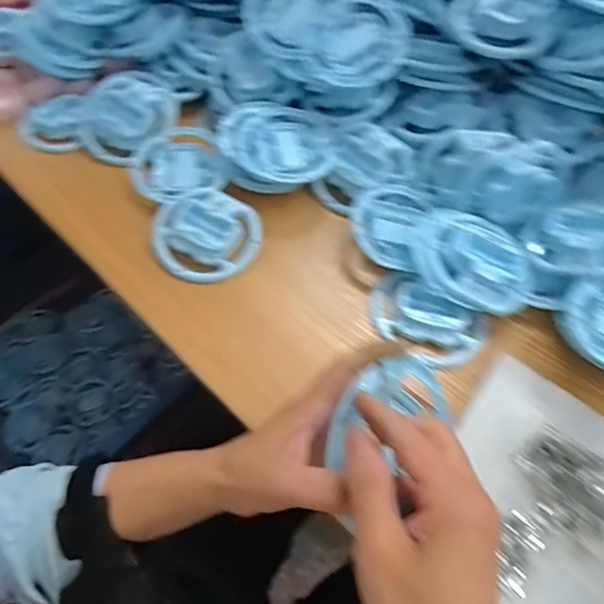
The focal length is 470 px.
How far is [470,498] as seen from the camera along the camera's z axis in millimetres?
209

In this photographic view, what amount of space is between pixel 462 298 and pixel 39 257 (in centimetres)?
100.2

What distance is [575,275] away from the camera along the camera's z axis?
1.426 feet

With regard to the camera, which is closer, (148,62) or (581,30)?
(581,30)

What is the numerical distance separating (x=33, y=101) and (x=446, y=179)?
50.6 centimetres

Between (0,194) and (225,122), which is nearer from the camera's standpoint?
(225,122)

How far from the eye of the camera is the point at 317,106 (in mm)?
554

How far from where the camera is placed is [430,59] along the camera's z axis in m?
0.494

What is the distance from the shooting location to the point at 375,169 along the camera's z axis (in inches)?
19.66

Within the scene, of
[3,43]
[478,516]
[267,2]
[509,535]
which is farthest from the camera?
[3,43]

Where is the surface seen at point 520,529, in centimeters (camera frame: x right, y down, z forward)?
(15.6, 16.4, 36.0)

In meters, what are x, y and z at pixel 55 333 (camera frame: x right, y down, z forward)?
(-0.592, 0.075, 1.074)

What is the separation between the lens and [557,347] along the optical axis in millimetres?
446

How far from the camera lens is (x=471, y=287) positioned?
43.1 cm

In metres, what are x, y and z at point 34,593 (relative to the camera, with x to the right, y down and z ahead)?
(-0.174, 0.189, 0.295)

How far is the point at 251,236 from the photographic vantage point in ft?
1.524

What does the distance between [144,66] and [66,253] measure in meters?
0.688

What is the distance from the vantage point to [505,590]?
337 mm

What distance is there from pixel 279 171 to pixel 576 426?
347 mm

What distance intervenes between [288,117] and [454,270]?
0.242 m

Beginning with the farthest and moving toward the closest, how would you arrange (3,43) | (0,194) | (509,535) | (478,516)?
(0,194) → (3,43) → (509,535) → (478,516)

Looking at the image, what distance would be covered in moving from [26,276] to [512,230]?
1.059 m

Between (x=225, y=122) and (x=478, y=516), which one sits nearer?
(x=478, y=516)
